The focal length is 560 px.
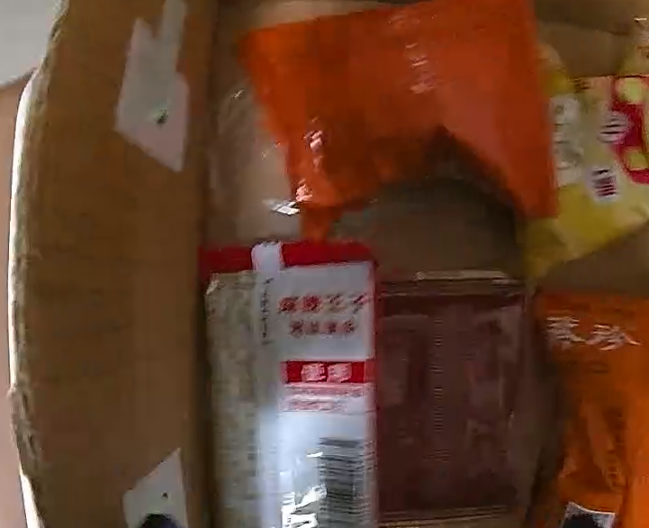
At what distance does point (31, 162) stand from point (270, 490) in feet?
0.396

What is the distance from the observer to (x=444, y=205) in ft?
0.586

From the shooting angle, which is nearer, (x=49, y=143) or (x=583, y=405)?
(x=49, y=143)

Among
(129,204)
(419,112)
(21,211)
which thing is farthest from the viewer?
(419,112)

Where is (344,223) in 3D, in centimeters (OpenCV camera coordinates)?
(0.6, -1.3, 17.9)

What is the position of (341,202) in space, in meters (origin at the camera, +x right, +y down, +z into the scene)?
(0.005, -0.018, 0.156)

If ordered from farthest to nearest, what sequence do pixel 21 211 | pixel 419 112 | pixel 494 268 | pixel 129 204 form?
pixel 494 268
pixel 419 112
pixel 129 204
pixel 21 211

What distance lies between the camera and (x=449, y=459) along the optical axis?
0.533ft

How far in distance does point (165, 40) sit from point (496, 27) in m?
0.093

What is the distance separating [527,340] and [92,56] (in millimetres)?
149

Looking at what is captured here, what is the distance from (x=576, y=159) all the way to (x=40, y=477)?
0.159m

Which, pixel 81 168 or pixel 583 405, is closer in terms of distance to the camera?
pixel 81 168

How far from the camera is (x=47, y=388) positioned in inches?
3.42

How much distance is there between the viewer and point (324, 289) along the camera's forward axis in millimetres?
162

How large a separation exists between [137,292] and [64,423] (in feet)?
0.140

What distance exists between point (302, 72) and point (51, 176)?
90 millimetres

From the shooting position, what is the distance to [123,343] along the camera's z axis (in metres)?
0.118

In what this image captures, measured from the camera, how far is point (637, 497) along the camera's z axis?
136 millimetres

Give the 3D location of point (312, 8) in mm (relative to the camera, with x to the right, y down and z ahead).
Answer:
(-6, -94, 187)

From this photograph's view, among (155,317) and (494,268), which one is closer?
(155,317)

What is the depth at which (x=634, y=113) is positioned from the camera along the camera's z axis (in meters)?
0.145

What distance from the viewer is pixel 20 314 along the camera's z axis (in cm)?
8.2

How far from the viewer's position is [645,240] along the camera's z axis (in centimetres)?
17.5
